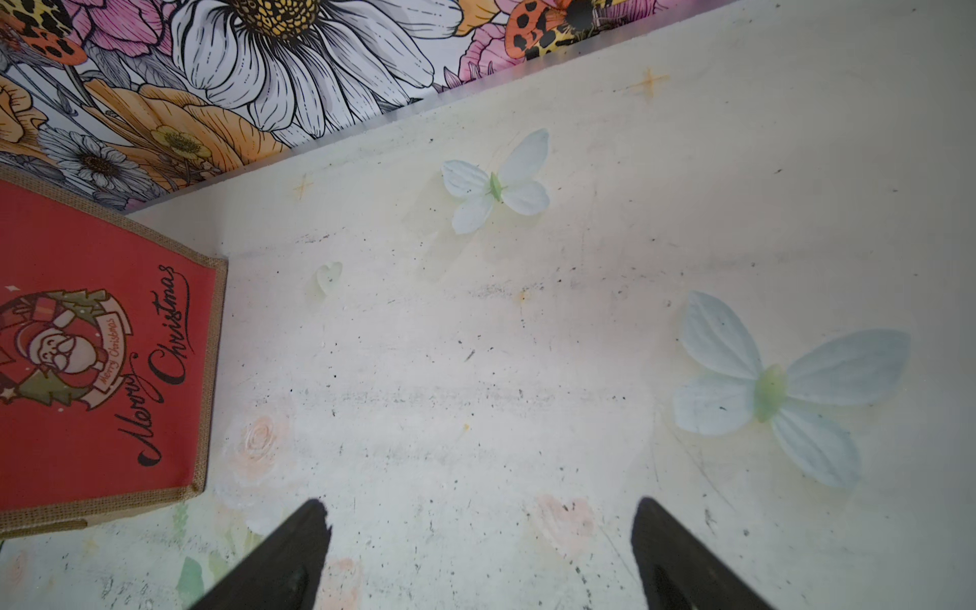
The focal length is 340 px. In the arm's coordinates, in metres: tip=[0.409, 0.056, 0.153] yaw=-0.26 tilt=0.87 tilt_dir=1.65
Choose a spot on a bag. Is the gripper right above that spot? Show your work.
Bag: at (79, 370)
Going straight down, the gripper lands at: (562, 477)
Error right in the image ≈ -0.368 m
Error up in the image ≈ 0.071 m
Image right, in the arm's axes = (cos(yaw), sin(yaw)) = (cos(-0.26), sin(-0.26)) = (0.966, -0.257)
Image up, in the arm's axes = (-sin(yaw), cos(yaw)) = (0.257, 0.966)
Move = error right × image right + error up × image up = -0.368 × (0.966, -0.257) + 0.071 × (0.257, 0.966) = (-0.337, 0.163) m
Goal = tip + move = (0.409, 0.056) + (-0.337, 0.163) = (0.072, 0.219) m
Distance to move = √((-0.337)² + 0.163²) = 0.374 m
Lined up (within 0.02 m)? 0.374 ≥ 0.02, so no
